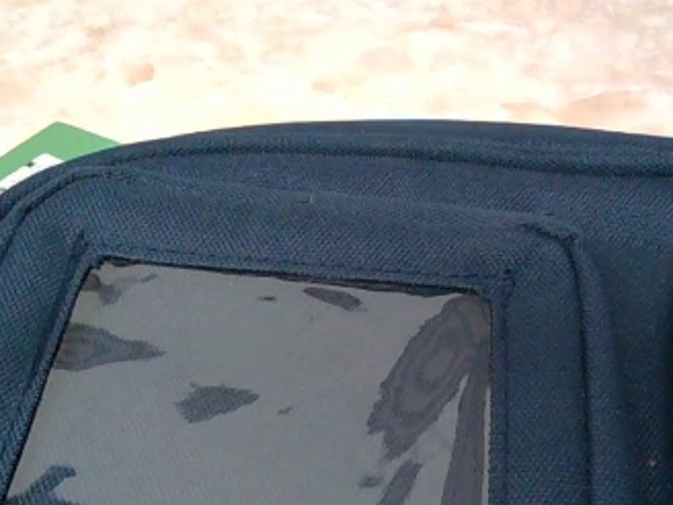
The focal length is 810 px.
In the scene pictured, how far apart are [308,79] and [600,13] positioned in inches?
5.25

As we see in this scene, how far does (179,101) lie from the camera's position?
0.33 m

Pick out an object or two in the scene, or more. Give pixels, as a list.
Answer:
- backpack [639,460]

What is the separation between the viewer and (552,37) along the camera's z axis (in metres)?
0.35

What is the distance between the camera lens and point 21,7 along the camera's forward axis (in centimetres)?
40.5

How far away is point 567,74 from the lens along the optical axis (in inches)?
12.82

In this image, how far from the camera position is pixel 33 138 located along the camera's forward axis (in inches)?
12.23

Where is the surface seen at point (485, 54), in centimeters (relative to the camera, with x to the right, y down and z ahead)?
(6.2, -8.1, 34.2)

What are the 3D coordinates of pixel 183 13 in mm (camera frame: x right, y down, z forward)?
(-69, -108, 390)

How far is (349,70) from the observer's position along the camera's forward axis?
1.114 ft

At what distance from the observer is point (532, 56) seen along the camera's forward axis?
338mm

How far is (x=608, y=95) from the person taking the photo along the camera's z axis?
0.31 meters
